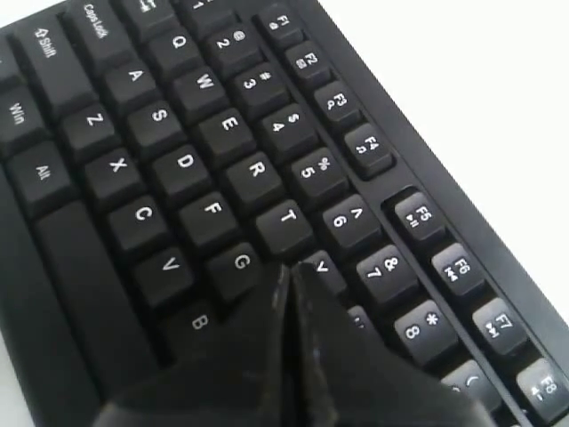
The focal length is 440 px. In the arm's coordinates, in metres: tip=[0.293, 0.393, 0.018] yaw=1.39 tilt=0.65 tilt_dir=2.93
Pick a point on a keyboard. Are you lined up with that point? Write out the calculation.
Keyboard: at (190, 142)
Going straight down, the gripper lands at: (288, 319)
Error right in the image ~ -0.033 m
Error up in the image ~ 0.056 m
Image right, in the arm's axes = (cos(yaw), sin(yaw)) = (cos(1.39), sin(1.39)) = (0.180, 0.984)
Image up, in the arm's axes = (-sin(yaw), cos(yaw)) = (-0.984, 0.180)
Move = error right * image right + error up * image up = -0.033 * (0.180, 0.984) + 0.056 * (-0.984, 0.180) = (-0.061, -0.022) m
New position = tip + move = (0.293, 0.393) + (-0.061, -0.022) = (0.232, 0.371) m
Length of the move = sqrt((-0.061)**2 + (-0.022)**2) = 0.065 m
Lined up (within 0.02 m)? 0.065 >= 0.02, so no
